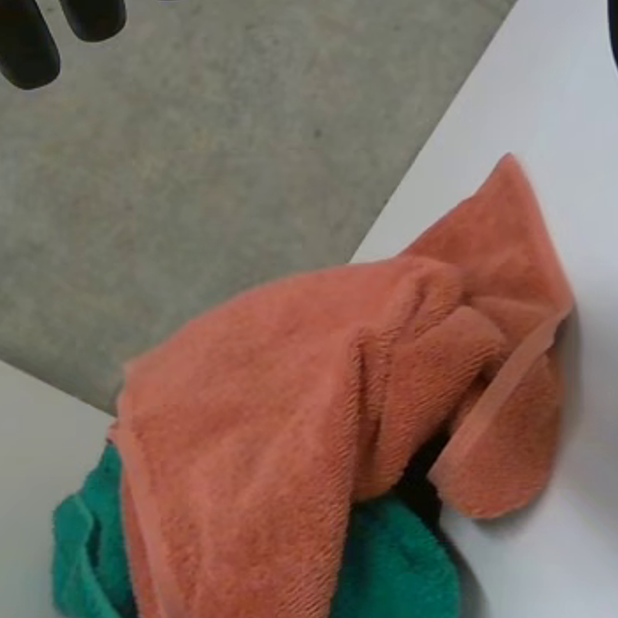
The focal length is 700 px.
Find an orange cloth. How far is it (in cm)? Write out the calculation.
Position in the image: (302, 431)
Endpoints: (128, 552), (556, 330)
Span in the image = √((556 - 128)² + (552 - 330)²) = 482 px
Real span ≈ 22.0 cm
Distance from the camera = focal length · real span / span in the image = 700 · 22.0 / 482 = 32.0 cm
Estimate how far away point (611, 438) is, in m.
0.278
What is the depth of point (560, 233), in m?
0.388
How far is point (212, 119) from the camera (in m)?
0.676
